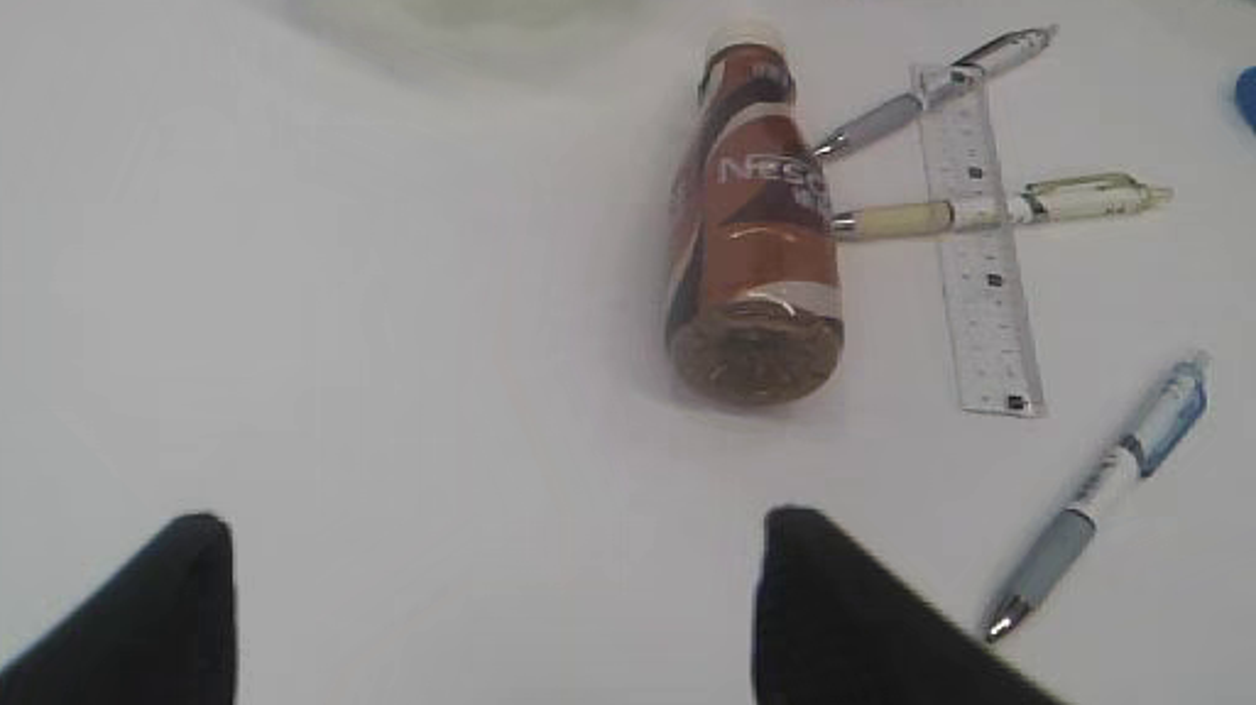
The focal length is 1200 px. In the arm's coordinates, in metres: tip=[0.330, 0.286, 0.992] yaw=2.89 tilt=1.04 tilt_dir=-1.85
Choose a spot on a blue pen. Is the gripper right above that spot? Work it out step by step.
Blue pen: pixel (1176, 405)
Going straight down, the gripper lands: below the picture
Gap right in the picture ≈ 0.245 m
Gap up in the picture ≈ 0.178 m
Picture right, in the arm's axes = (cos(yaw), sin(yaw)) = (cos(2.89), sin(2.89)) = (-0.969, 0.249)
Picture up, in the arm's axes = (-sin(yaw), cos(yaw)) = (-0.249, -0.969)
Move = gap right × picture right + gap up × picture up = 0.245 × (-0.969, 0.249) + 0.178 × (-0.249, -0.969) = (-0.282, -0.111) m
Goal = tip + move = (0.330, 0.286) + (-0.282, -0.111) = (0.048, 0.175) m
Length of the move = √((-0.282)² + (-0.111)²) = 0.303 m
Lined up (within 0.02 m)? 0.303 ≥ 0.02, so no
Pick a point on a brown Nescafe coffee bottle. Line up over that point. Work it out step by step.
Brown Nescafe coffee bottle: pixel (752, 290)
Going straight down, the gripper lands: below the picture
Gap right in the picture ≈ 0.092 m
Gap up in the picture ≈ 0.183 m
Picture right, in the arm's axes = (cos(yaw), sin(yaw)) = (cos(2.89), sin(2.89)) = (-0.969, 0.249)
Picture up, in the arm's axes = (-sin(yaw), cos(yaw)) = (-0.249, -0.969)
Move = gap right × picture right + gap up × picture up = 0.092 × (-0.969, 0.249) + 0.183 × (-0.249, -0.969) = (-0.135, -0.154) m
Goal = tip + move = (0.330, 0.286) + (-0.135, -0.154) = (0.195, 0.132) m
Length of the move = √((-0.135)² + (-0.154)²) = 0.205 m
Already lined up (within 0.02 m)? 0.205 ≥ 0.02, so no
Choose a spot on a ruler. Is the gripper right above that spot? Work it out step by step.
Ruler: pixel (980, 272)
Going straight down, the gripper lands: below the picture
Gap right in the picture ≈ 0.195 m
Gap up in the picture ≈ 0.236 m
Picture right, in the arm's axes = (cos(yaw), sin(yaw)) = (cos(2.89), sin(2.89)) = (-0.969, 0.249)
Picture up, in the arm's axes = (-sin(yaw), cos(yaw)) = (-0.249, -0.969)
Move = gap right × picture right + gap up × picture up = 0.195 × (-0.969, 0.249) + 0.236 × (-0.249, -0.969) = (-0.248, -0.180) m
Goal = tip + move = (0.330, 0.286) + (-0.248, -0.180) = (0.082, 0.106) m
Length of the move = √((-0.248)² + (-0.180)²) = 0.306 m
Lined up (within 0.02 m)? 0.306 ≥ 0.02, so no
